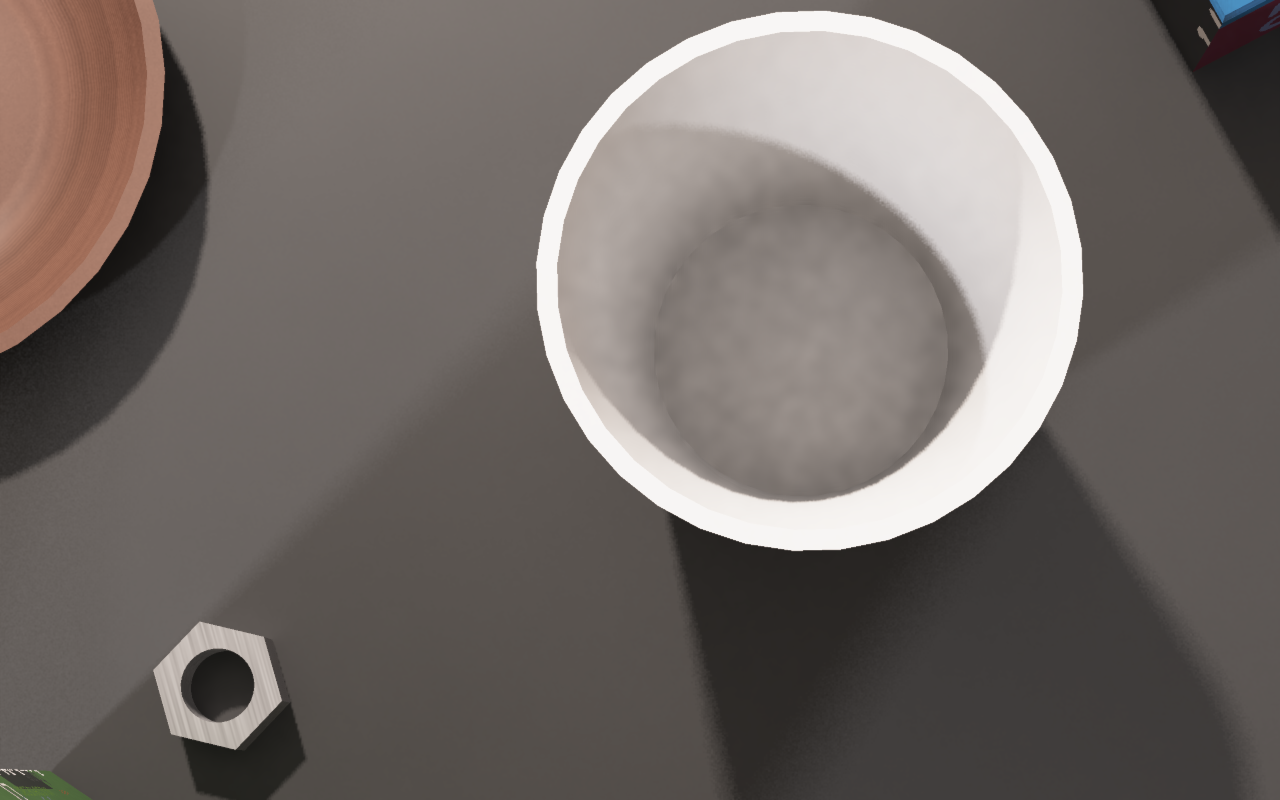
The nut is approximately 2.3 centimeters in width.
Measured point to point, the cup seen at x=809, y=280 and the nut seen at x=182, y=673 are 12.4 centimeters apart.
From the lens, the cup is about 56.0 centimeters away.
